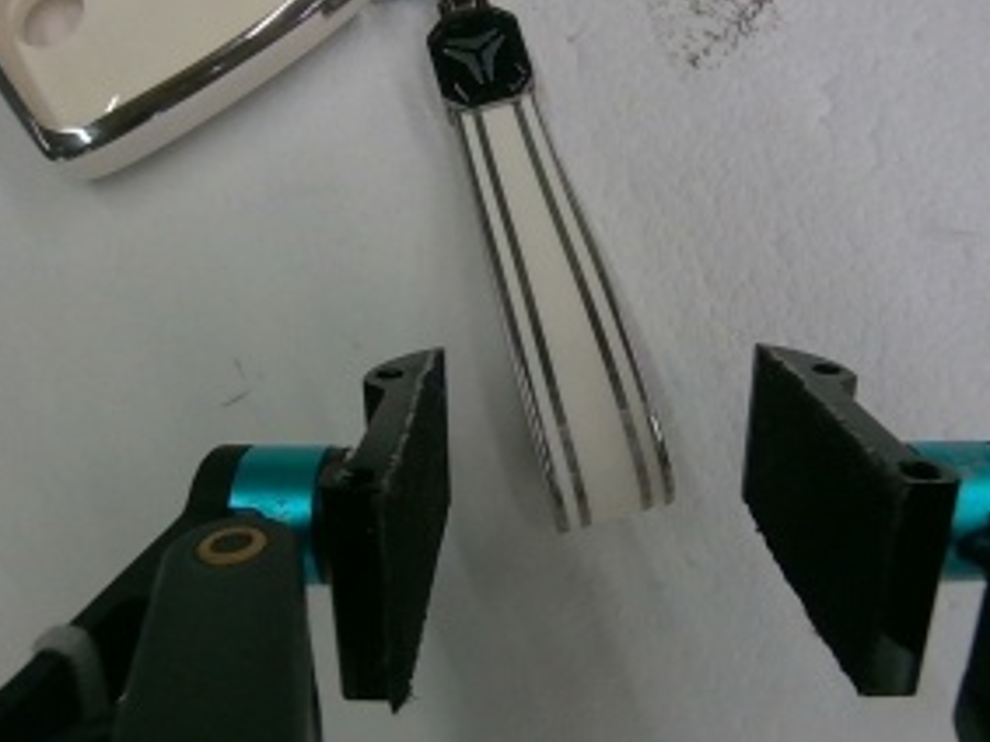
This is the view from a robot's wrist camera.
Q1. Locate the white striped strap and estimate the distance from the camera (cm).
A1. <568, 344>, 11.9 cm

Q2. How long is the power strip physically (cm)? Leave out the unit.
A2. Not in this picture.

